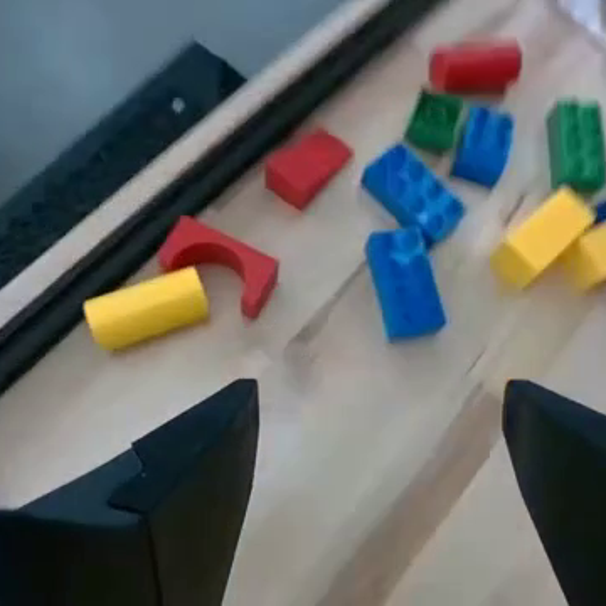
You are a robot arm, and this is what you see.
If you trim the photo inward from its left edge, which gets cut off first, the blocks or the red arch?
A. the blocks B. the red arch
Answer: B
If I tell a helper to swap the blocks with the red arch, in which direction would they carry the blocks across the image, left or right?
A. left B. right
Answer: A
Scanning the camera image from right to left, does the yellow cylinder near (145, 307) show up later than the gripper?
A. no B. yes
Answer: B
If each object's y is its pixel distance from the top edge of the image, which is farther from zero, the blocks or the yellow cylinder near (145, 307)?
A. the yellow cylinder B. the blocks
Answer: A
